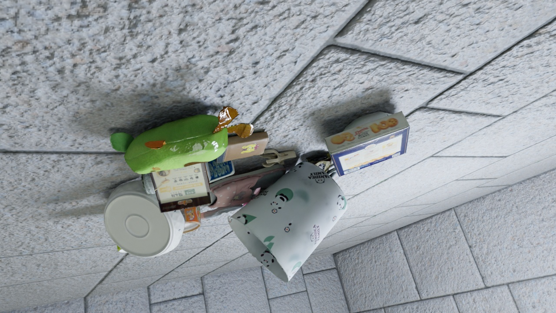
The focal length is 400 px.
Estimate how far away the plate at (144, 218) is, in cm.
96.4
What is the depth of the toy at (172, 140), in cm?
72.0
